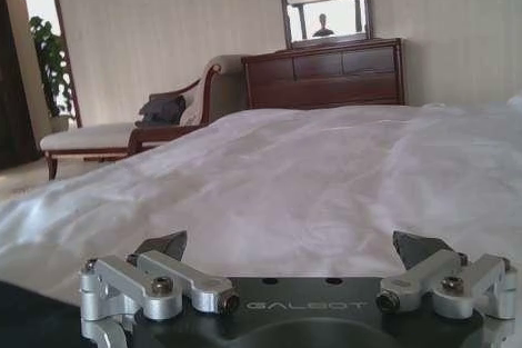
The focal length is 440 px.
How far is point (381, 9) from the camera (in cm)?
328.6
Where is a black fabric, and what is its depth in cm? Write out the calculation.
Location: (160, 111)
Endpoints: (140, 113), (184, 108)
Apparent size = sqrt((184 - 140)^2 + (113 - 108)^2) = 44 px
True size: about 37.8 cm
Depth = focal length * true size / apparent size = 440 * 37.8 / 44 = 378.0 cm
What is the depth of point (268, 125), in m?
1.252
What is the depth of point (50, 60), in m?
4.927
